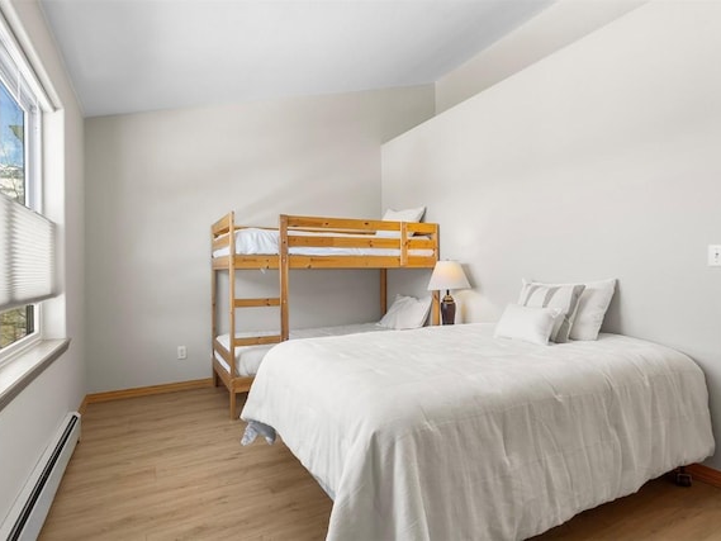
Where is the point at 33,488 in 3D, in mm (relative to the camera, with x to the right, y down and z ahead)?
(-1316, 877, 1719)

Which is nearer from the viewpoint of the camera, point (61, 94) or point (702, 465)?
point (702, 465)

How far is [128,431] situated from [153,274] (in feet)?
4.60

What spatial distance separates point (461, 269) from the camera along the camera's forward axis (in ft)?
11.5

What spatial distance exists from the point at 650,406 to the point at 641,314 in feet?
2.27

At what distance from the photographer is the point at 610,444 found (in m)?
1.68

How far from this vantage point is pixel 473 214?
3543mm

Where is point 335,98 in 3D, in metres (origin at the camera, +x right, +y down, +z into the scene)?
(-0.27, -1.80, 4.46)

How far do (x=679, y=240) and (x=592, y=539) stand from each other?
150 cm

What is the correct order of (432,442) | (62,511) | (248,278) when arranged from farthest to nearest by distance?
1. (248,278)
2. (62,511)
3. (432,442)

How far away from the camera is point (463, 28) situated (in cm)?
348

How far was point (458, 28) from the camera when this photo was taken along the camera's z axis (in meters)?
3.45

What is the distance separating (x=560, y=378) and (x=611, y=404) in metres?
0.25

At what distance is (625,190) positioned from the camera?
244cm

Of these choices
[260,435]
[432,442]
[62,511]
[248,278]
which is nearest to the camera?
[432,442]

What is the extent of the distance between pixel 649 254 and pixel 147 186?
3.75 metres

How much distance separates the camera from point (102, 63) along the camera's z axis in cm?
269

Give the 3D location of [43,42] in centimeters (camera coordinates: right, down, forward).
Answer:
(-161, -116, 217)

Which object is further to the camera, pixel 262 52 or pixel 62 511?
pixel 262 52

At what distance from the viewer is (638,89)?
2370 mm

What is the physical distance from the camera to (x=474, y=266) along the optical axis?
3.52 m

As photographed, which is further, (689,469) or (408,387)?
(689,469)

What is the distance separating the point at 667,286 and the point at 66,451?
3.28 metres
